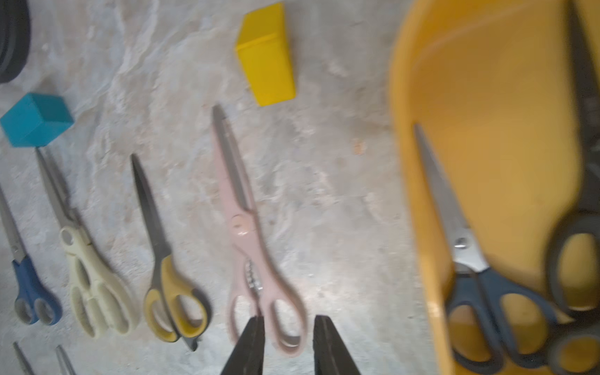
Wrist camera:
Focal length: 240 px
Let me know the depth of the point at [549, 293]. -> The z-distance from the camera to the point at [549, 293] is 15.8 centimeters.
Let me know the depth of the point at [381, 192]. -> The z-distance from the camera to the point at [381, 192] is 17.4 centimeters.
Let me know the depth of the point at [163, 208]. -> The z-distance from the camera to the point at [163, 208] is 22.2 centimeters.
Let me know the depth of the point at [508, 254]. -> The z-distance from the camera to the point at [508, 254] is 16.2 centimeters.
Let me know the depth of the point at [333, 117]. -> The z-distance from the camera to the point at [333, 117] is 17.2 centimeters.
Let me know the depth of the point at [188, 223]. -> The z-distance from the camera to the point at [188, 223] is 21.8 centimeters.
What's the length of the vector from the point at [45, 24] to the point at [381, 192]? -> The distance from the point at [45, 24] to the point at [381, 192] is 33.3 centimeters.
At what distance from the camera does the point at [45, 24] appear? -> The point at [45, 24] lies at roughly 21.0 centimeters from the camera.
